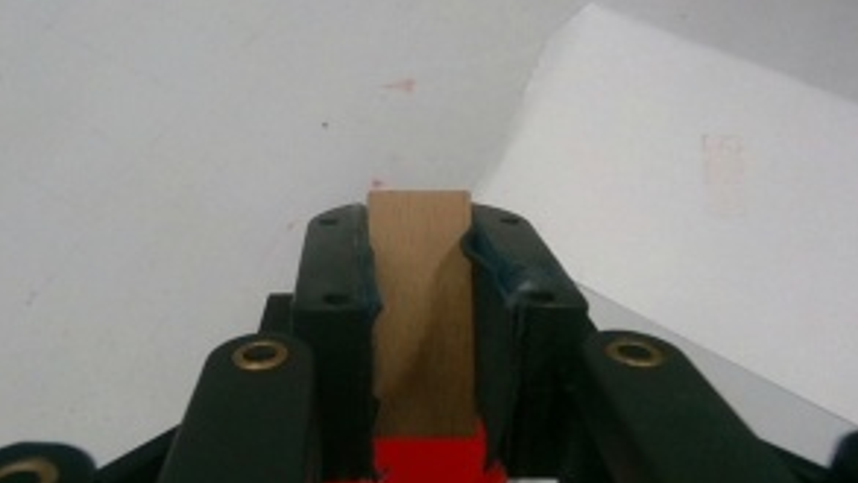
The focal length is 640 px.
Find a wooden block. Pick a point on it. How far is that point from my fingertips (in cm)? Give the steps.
Where the fingertips would meet: at (409, 274), depth ≈ 10.8 cm
Wooden block: at (417, 221), depth ≈ 10.0 cm
Ahead = object depth - fingertip depth = 10.0 - 10.8 = -0.8 cm
Right of the fingertips ≈ 0.1 cm
Down from the fingertips ≈ -0.8 cm
Straight-line distance = √(ahead² + right² + down²) = √((-0.8)² + 0.1² + (-0.8)²) = 1.1 cm
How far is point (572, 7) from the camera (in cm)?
24.6
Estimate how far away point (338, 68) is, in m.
0.244
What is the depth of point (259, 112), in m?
0.239
